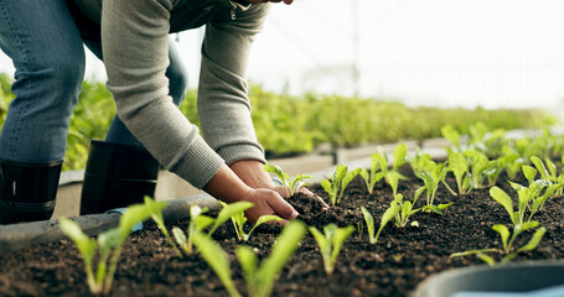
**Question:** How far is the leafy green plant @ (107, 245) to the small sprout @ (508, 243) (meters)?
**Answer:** 0.706 m

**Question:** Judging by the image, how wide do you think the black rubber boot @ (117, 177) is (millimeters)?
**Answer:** 170 mm

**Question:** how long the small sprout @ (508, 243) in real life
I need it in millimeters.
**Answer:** 168 mm

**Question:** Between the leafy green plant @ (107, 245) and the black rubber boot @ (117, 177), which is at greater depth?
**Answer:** the black rubber boot

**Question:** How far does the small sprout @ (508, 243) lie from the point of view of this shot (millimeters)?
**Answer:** 1417 mm

